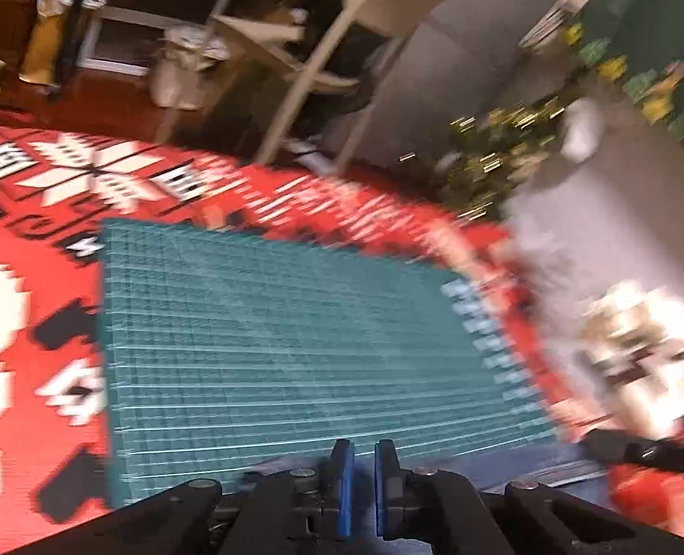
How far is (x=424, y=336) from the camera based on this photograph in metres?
0.302

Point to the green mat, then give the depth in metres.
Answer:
(285, 340), 0.239 metres

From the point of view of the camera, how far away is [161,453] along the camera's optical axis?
16.1 centimetres

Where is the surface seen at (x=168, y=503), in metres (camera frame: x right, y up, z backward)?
(-0.035, -0.043, -0.077)

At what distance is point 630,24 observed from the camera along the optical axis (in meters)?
1.030

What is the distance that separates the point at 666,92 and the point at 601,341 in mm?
1058

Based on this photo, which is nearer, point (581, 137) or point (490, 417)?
point (490, 417)

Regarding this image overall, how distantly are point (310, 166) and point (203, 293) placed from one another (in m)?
1.345

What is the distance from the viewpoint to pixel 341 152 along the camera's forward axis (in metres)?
1.216

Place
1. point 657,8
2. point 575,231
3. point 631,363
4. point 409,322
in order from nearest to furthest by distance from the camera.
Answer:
point 409,322
point 631,363
point 657,8
point 575,231

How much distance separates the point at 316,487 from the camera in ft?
0.339

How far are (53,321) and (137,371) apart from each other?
0.047 metres

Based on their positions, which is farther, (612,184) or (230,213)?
(612,184)

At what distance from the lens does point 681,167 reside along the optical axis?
1.040m

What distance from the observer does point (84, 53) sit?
132.4cm

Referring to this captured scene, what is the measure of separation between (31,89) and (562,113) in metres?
1.704

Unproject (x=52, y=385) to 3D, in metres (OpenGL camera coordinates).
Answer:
(-0.119, -0.039, -0.157)

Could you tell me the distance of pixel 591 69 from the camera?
1258 millimetres
